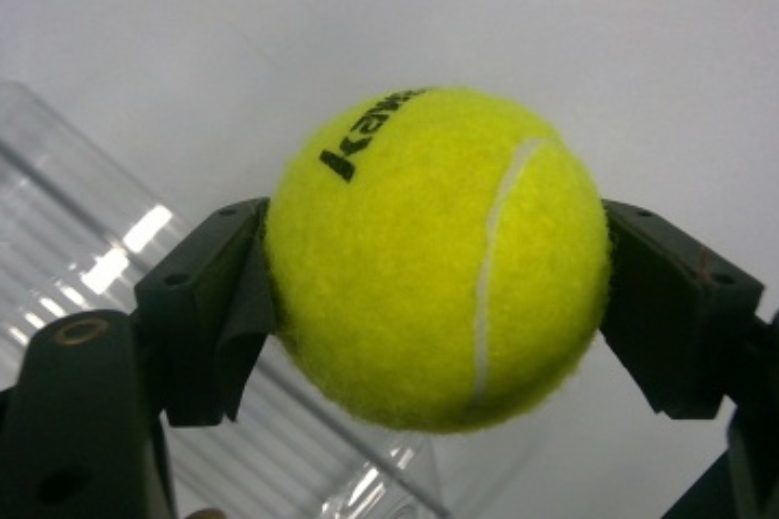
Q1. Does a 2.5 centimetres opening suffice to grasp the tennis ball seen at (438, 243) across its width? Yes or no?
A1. no

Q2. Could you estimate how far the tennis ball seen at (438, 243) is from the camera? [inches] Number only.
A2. 2.6

